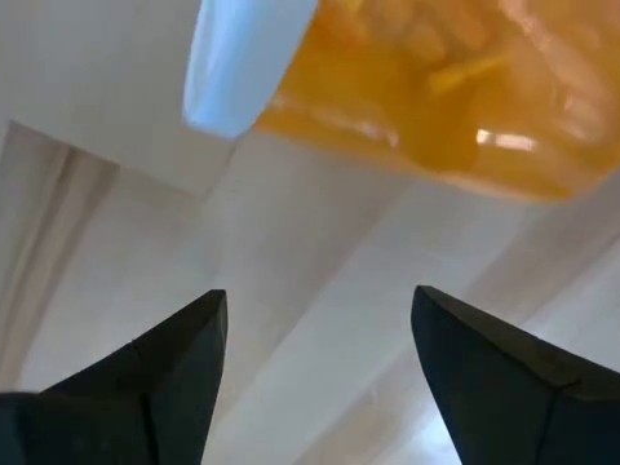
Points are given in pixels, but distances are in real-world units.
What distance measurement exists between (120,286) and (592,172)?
0.126 metres

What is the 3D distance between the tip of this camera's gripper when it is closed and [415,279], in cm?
3.5

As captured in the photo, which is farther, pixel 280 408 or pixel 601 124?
pixel 280 408

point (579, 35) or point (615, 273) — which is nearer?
point (579, 35)

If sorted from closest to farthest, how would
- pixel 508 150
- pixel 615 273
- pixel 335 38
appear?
pixel 335 38
pixel 508 150
pixel 615 273

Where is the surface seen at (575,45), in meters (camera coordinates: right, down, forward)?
(0.055, -0.039, 0.091)

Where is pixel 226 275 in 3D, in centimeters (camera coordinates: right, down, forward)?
(-2.3, 1.2, 11.2)

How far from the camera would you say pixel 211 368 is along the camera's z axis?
0.088 metres

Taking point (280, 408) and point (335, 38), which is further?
point (280, 408)

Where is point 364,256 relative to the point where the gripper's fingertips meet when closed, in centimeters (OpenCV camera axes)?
(1.2, -1.2, 1.0)

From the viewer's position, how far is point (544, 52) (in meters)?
0.090

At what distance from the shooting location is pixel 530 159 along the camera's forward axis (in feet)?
0.341

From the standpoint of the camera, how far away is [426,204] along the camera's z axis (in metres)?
0.113

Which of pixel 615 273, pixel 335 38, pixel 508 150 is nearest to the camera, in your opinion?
pixel 335 38

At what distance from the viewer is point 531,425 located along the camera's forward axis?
0.065 m

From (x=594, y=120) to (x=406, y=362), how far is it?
9.7 centimetres

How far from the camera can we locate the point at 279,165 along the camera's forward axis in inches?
3.79

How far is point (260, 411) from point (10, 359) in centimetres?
8.5

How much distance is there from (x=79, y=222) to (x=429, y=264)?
9.5 centimetres

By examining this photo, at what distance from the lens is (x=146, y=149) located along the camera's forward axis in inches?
3.41

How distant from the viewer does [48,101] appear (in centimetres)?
7.7

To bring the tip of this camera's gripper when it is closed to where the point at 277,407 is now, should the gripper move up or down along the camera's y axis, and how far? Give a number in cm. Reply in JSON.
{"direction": "down", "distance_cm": 4.7}

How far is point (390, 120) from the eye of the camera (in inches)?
3.54

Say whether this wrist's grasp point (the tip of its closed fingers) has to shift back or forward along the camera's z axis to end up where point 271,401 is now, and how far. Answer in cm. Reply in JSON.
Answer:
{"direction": "forward", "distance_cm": 4.3}

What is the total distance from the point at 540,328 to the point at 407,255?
7.6cm

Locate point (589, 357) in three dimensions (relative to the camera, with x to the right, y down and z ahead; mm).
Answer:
(118, 53, 183)

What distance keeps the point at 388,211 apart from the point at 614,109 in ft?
0.185
